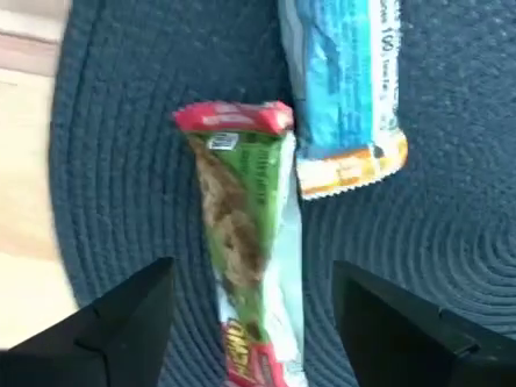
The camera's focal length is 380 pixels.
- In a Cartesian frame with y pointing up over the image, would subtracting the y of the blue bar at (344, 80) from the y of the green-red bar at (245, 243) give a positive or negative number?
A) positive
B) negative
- B) negative
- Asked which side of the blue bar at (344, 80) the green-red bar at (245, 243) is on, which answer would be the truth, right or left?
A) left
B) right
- A) left
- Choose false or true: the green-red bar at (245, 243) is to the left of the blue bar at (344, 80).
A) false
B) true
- B) true
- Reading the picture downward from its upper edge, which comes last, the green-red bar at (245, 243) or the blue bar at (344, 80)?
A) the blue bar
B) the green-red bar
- B) the green-red bar
